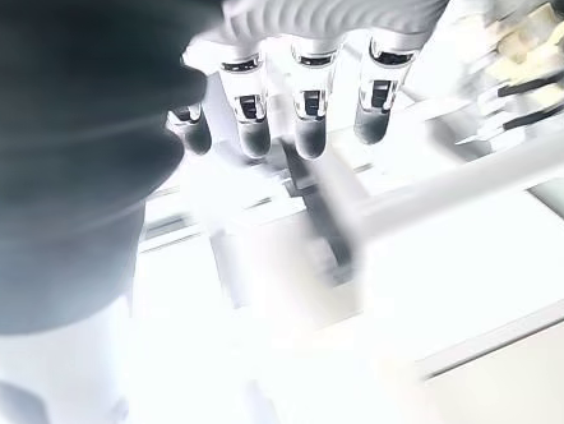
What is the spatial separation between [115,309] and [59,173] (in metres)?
0.03

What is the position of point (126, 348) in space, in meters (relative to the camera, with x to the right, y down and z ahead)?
(-0.030, 0.026, 0.080)

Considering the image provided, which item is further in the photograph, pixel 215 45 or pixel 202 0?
pixel 215 45

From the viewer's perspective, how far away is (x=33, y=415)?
0.07 metres

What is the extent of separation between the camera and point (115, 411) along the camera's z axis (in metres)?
0.08

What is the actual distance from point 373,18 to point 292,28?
0.66 inches

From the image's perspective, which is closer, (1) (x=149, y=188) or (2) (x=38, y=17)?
(2) (x=38, y=17)

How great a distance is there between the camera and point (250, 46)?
101mm

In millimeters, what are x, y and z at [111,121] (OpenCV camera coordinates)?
(-21, -11, 50)

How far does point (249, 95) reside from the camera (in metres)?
0.15

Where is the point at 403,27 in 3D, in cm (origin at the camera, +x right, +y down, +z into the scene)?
(2.7, -4.1, 8.8)

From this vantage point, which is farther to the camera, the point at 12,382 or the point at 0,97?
the point at 12,382

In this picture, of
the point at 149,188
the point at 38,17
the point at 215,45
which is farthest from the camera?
the point at 215,45

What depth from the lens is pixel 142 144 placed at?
55mm

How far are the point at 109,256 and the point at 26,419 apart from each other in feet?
0.12

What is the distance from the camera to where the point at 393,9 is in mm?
79

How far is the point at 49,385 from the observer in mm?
72

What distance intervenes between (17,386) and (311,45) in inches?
4.39

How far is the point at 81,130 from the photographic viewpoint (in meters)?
0.05

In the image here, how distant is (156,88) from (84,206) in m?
0.02

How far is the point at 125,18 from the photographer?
44mm

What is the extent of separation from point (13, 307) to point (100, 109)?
0.112 ft

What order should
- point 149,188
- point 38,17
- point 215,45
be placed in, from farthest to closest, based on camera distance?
point 215,45
point 149,188
point 38,17
